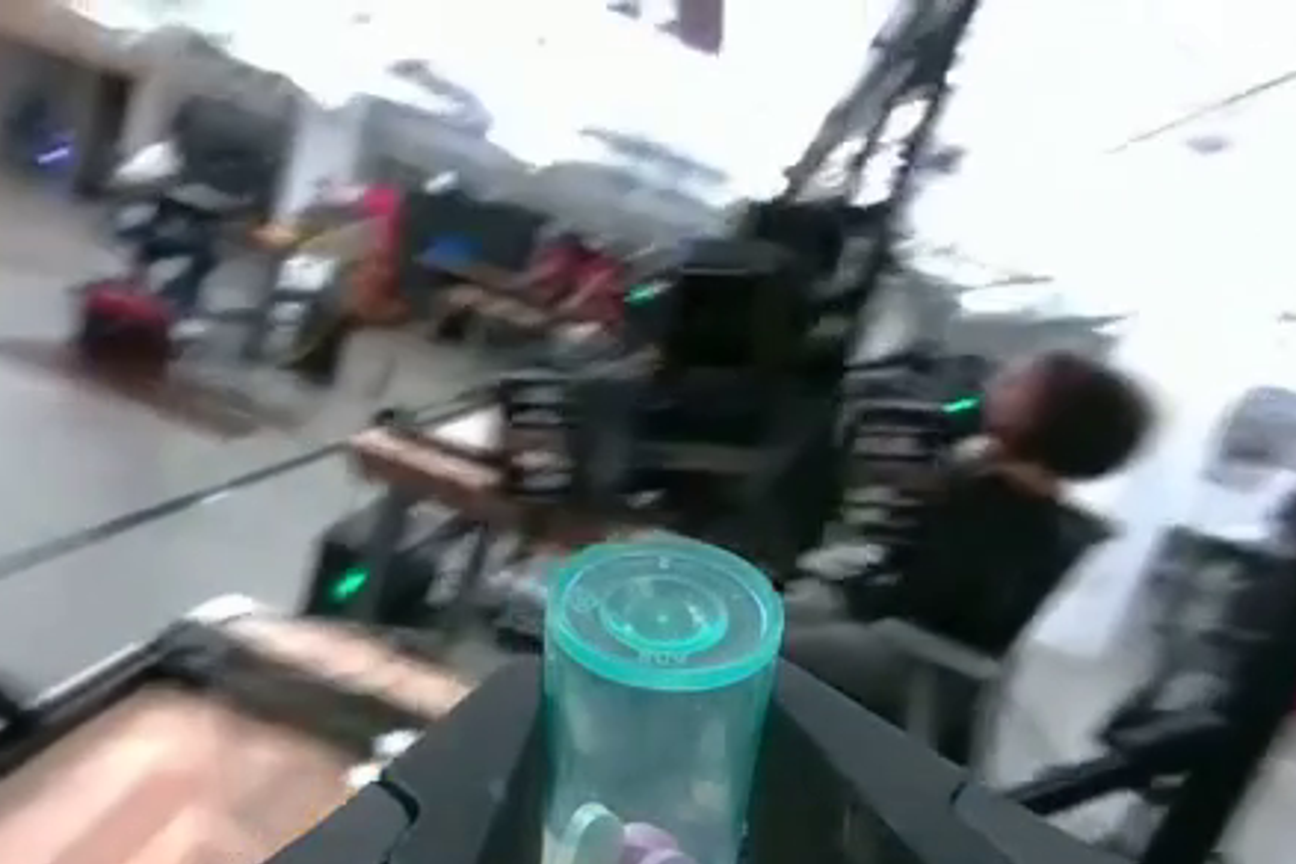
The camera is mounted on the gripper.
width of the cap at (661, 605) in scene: 2.4 centimeters
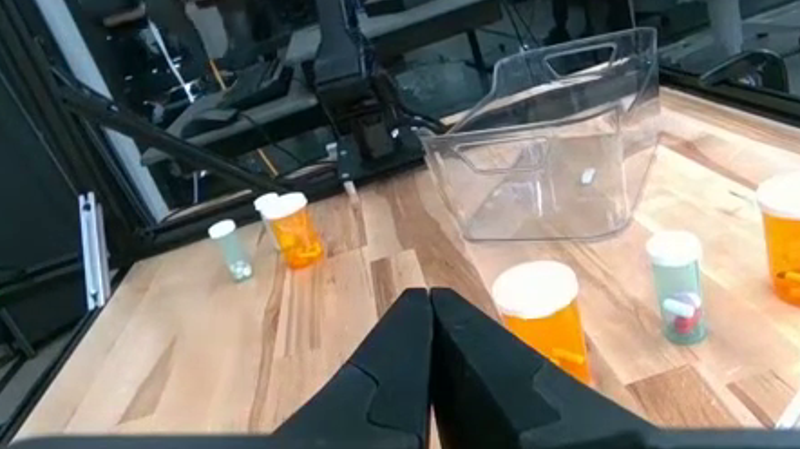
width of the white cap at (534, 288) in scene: 4.5 centimeters
